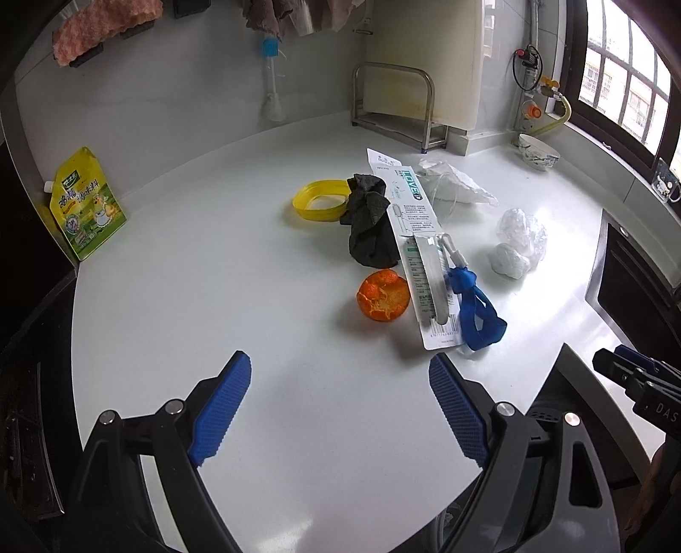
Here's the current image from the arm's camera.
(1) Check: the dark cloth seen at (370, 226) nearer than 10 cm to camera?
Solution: No.
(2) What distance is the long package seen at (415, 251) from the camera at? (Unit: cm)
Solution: Maybe 22.5 cm.
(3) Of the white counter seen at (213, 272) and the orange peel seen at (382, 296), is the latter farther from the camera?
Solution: No.
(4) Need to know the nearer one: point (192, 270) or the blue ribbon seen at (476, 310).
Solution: The blue ribbon seen at (476, 310) is in front.
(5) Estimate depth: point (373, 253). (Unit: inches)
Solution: 10.0 in.
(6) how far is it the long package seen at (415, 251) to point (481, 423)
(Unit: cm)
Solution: Just about 17.7 cm.
